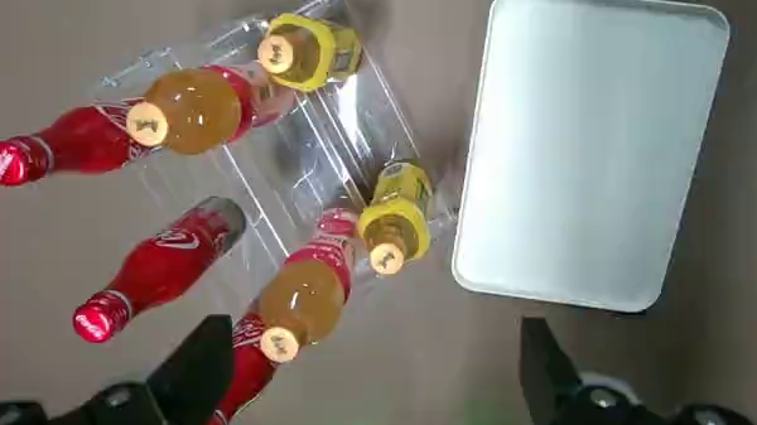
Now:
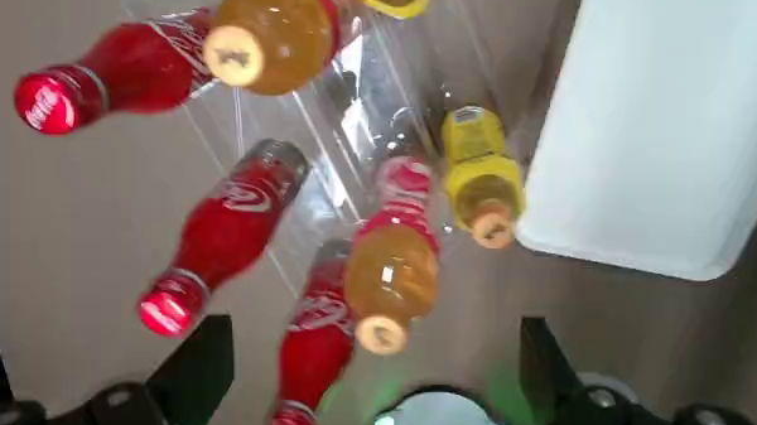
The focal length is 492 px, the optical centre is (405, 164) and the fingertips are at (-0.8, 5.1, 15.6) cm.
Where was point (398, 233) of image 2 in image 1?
[310, 266]
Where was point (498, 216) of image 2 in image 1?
[391, 246]
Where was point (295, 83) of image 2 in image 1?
[208, 144]
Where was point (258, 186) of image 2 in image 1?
[190, 230]
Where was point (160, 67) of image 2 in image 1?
[101, 137]
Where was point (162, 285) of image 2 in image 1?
[94, 301]
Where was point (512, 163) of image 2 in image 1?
[413, 204]
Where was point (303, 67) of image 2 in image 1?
[213, 132]
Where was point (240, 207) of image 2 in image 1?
[169, 245]
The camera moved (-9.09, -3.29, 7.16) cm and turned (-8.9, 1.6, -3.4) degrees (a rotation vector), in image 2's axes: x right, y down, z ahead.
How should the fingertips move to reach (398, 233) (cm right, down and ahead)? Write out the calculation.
Match in image 1: (310, 266)
Lens distortion: small
Without the rotation = (310, 266) rotated by (8.9, -1.6, 3.4) degrees = (294, 182)
Disparity in x = 294 − 398 = -104 px
Pixels from centre = 294 − 405 = -111 px
Depth = (focal length × move right − pixels from centre × move ahead) ÷ disparity = (492 × (-9.09) − (-111) × 7.16) ÷ (-104) = (-4472.28 − (-794.76)) ÷ (-104) = -3677.52 ÷ (-104) = 35.4 cm
Right of the camera = (x − centre x) × depth ÷ focal length = (398 − 405) × 35.4 ÷ 492 = -0.5 cm
Down from the camera = (y − centre y) × depth ÷ focal length = (233 − 164) × 35.4 ÷ 492 = 5.0 cm
Offset = (right, down, depth) − fingertips = (-0.5, 5.0, 35.4) − (-0.8, 5.1, 15.6) = (0.3, -0.1, 19.8) cm
Between the fingers? no
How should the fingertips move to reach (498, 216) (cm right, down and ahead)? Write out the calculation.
Match in image 1: (391, 246)
Lens distortion: small
Without the rotation = (391, 246) rotated by (8.9, -1.6, 3.4) degrees = (375, 168)
Disparity in x = 375 − 498 = -123 px
Pixels from centre = 375 − 405 = -30 px
Depth = (focal length × move right − pixels from centre × move ahead) ÷ disparity = (492 × (-9.09) − (-30) × 7.16) ÷ (-123) = (-4472.28 − (-214.8)) ÷ (-123) = -4257.48 ÷ (-123) = 34.6 cm
Right of the camera = (x − centre x) × depth ÷ focal length = (498 − 405) × 34.6 ÷ 492 = 6.5 cm
Down from the camera = (y − centre y) × depth ÷ focal length = (216 − 164) × 34.6 ÷ 492 = 3.7 cm
Offset = (right, down, depth) − fingertips = (6.5, 3.7, 34.6) − (-0.8, 5.1, 15.6) = (7.3, -1.4, 19.0) cm
Between the fingers? no
